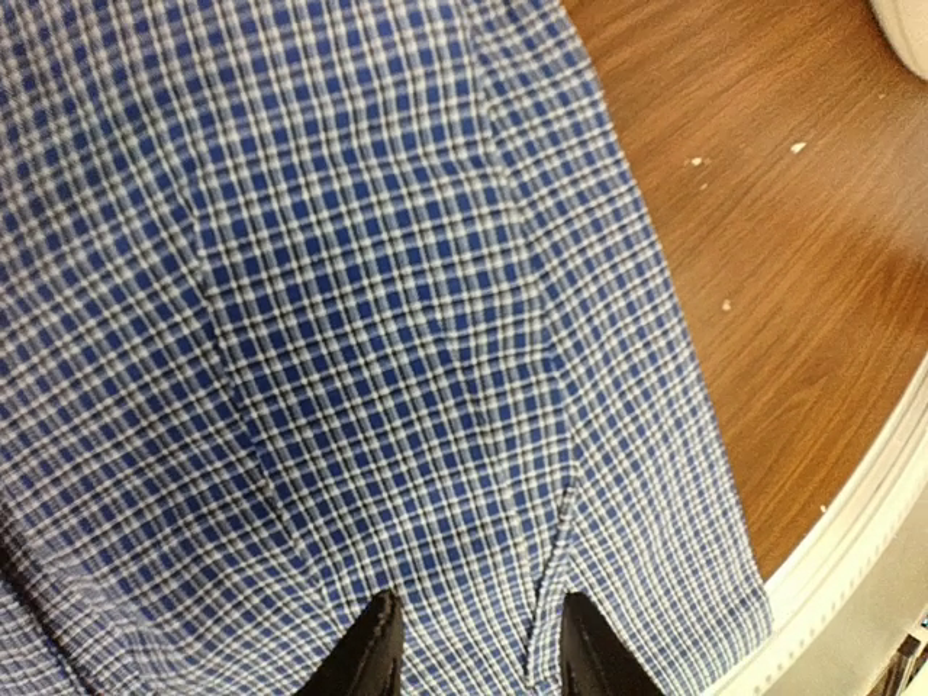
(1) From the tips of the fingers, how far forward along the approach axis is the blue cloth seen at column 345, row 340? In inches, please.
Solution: It's 1.6 in.
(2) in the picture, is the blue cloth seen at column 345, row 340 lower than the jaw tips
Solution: No.
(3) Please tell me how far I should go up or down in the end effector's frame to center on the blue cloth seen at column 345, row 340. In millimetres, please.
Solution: Go 46 mm up.
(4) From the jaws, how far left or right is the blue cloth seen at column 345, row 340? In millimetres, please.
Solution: It comes to 32 mm left.
